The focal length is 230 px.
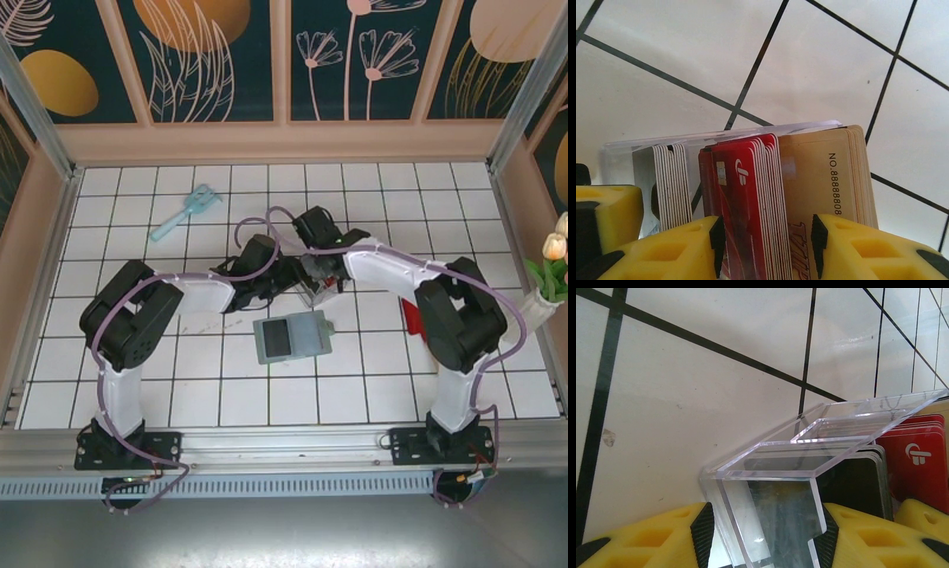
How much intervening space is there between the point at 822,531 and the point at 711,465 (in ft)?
0.171

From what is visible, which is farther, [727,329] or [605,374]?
[727,329]

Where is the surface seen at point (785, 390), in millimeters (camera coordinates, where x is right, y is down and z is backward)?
(14, -22, -131)

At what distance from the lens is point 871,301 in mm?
198

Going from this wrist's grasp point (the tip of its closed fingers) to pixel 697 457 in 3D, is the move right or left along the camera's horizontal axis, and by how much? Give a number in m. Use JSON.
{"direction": "left", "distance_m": 0.028}

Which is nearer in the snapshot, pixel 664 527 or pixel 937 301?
pixel 664 527

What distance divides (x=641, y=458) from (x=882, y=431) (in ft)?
0.302

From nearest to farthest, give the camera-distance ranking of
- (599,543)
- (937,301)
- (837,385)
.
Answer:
(599,543) → (837,385) → (937,301)

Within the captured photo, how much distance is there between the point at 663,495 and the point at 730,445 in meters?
0.035

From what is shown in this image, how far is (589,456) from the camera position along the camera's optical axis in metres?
0.072

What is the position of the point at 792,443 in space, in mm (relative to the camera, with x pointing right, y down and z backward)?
(14, 6, -104)

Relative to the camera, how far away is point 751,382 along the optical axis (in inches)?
4.50

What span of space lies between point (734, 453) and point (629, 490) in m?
0.045

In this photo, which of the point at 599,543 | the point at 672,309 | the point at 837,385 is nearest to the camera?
the point at 599,543

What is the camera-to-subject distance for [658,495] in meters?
0.086

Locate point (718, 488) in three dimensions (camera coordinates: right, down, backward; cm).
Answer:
(-1.9, 2.5, -10.0)

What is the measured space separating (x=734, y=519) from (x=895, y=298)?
26.3 cm

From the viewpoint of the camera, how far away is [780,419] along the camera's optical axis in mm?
128

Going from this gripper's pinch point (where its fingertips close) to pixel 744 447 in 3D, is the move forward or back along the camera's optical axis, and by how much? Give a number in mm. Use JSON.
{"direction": "forward", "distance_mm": 19}

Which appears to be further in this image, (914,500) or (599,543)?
(914,500)

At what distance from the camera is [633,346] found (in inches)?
3.14

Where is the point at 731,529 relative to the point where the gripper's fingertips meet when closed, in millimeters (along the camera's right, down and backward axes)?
(-15, 12, -12)

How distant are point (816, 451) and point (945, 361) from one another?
1.400 ft

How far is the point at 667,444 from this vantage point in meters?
0.088

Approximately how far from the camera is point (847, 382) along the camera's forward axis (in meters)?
0.175

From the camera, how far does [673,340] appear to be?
0.089m

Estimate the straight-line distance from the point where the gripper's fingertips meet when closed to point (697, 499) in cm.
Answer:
2.9
